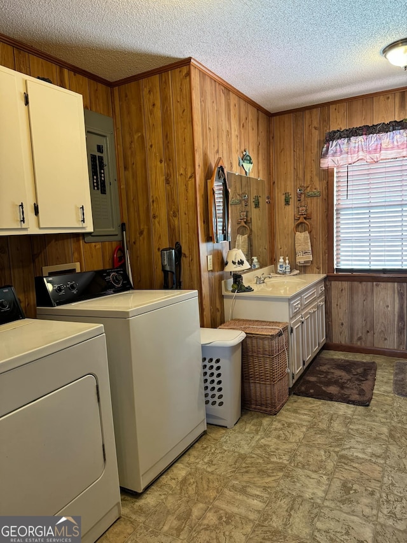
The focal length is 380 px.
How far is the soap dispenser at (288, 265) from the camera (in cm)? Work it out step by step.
Edges: (287, 256), (287, 274)
Actual size ≈ 19.8 cm
Size in the image = 274 - 256 = 18 px
Depth = focal length · actual size / size in the image = 380 · 19.8 / 18 = 418.0 cm
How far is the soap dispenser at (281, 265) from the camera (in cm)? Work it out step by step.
Edges: (281, 256), (281, 273)
Actual size ≈ 19.7 cm
Size in the image = 273 - 256 = 17 px
Depth = focal length · actual size / size in the image = 380 · 19.7 / 17 = 440.4 cm
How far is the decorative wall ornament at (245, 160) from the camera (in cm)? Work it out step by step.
Edges: (245, 149), (248, 175)
Actual size ≈ 25.8 cm
Size in the image = √((248 - 245)² + (175 - 149)²) = 26 px
Depth = focal length · actual size / size in the image = 380 · 25.8 / 26 = 377.1 cm
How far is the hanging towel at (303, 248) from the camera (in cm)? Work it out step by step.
Edges: (302, 231), (304, 266)
Actual size ≈ 38.0 cm
Size in the image = √((304 - 302)² + (266 - 231)²) = 35 px
Depth = focal length · actual size / size in the image = 380 · 38.0 / 35 = 412.6 cm
